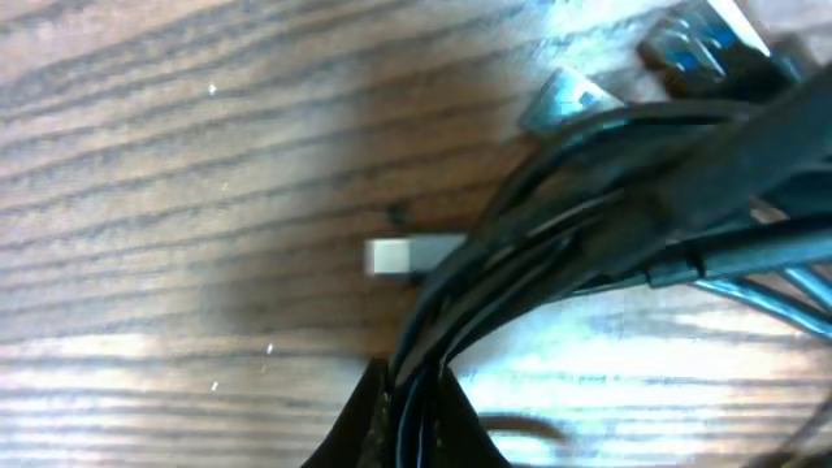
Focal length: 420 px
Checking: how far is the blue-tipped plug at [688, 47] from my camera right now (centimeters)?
The camera is 7.4 centimeters from the blue-tipped plug at [688, 47].

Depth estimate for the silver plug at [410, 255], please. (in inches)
Around 3.6 inches.

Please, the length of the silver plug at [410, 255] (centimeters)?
Looks like 1.8 centimeters.

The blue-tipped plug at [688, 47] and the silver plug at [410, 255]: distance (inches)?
About 2.5 inches, straight-line.

